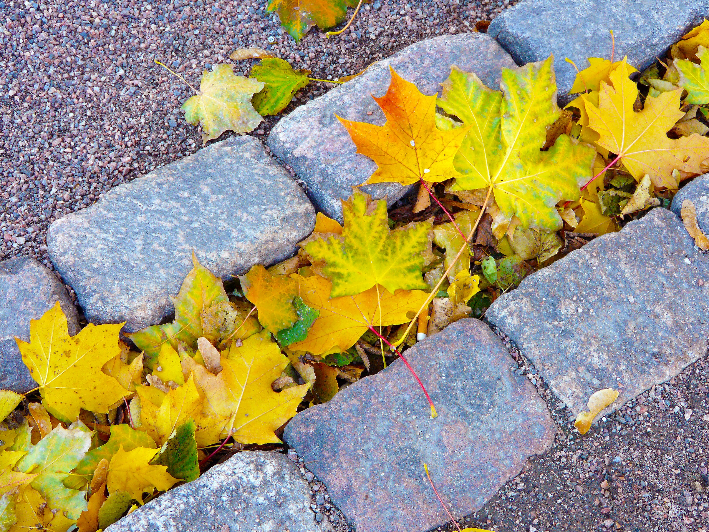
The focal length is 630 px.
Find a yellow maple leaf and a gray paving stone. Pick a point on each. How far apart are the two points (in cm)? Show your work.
Yellow maple leaf: at (350, 313), depth ≈ 51.9 cm
Gray paving stone: at (174, 225), depth ≈ 54.5 cm
Gap across the image ≈ 16.9 cm
Depth gap = 54.5 - 51.9 = 2.6 cm
Distance = √(gap across the image² + depth gap²) = √(16.9² + 2.6²) = 17.1 cm
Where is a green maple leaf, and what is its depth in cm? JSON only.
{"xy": [517, 142], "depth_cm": 53.2}
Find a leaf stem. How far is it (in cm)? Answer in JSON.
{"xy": [447, 271], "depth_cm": 53.9}
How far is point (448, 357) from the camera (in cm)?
51.5
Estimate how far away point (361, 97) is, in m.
0.577
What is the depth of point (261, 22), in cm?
63.1
